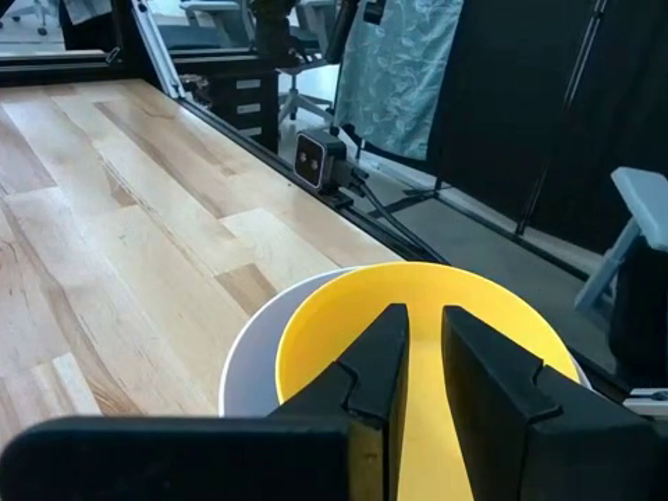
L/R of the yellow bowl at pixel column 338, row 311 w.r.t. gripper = left
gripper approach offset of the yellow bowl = 9.4 centimetres
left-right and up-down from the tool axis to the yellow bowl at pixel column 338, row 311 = left 3.3 centimetres, down 4.2 centimetres
